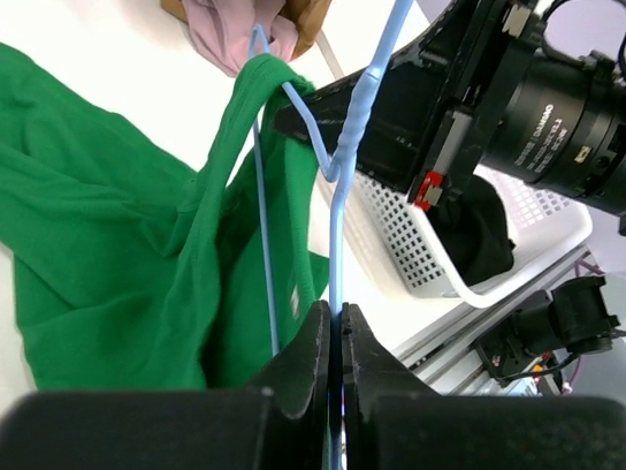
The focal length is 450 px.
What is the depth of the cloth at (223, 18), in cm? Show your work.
Actual size ≈ 11.9 cm
Endpoints: (189, 28), (284, 3)
Size in pixels = sqrt((284 - 189)^2 + (28 - 3)^2) = 98 px
Distance from the camera = focal length * actual size / size in pixels = 450 * 11.9 / 98 = 54.6 cm
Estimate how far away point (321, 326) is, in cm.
11.5
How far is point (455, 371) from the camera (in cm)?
54.7
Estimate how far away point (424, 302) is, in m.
0.563
